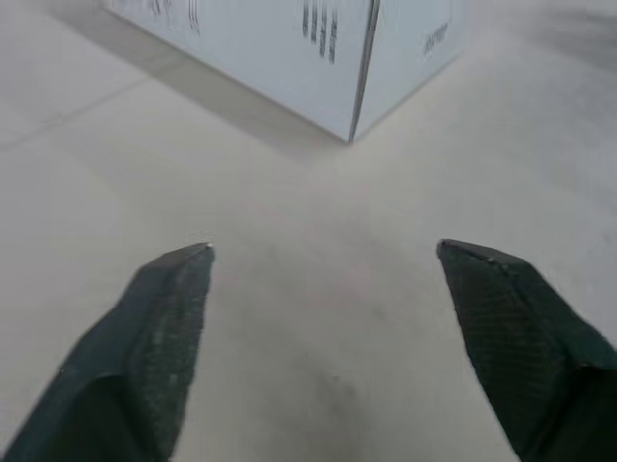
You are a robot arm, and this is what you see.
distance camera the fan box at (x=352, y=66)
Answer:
Its depth is about 18.7cm.
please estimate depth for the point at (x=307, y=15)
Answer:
That's 18.4cm.
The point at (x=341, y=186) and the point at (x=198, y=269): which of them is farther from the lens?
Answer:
The point at (x=341, y=186) is further away.
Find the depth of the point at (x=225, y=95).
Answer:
Depth: 24.5cm.
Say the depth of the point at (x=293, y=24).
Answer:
The depth is 19.3cm.
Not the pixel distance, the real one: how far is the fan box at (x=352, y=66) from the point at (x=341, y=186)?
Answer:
5.9cm
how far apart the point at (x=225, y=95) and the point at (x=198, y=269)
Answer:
I get 18.6cm.
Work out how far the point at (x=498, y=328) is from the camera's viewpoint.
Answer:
The point at (x=498, y=328) sits about 7.3cm away.
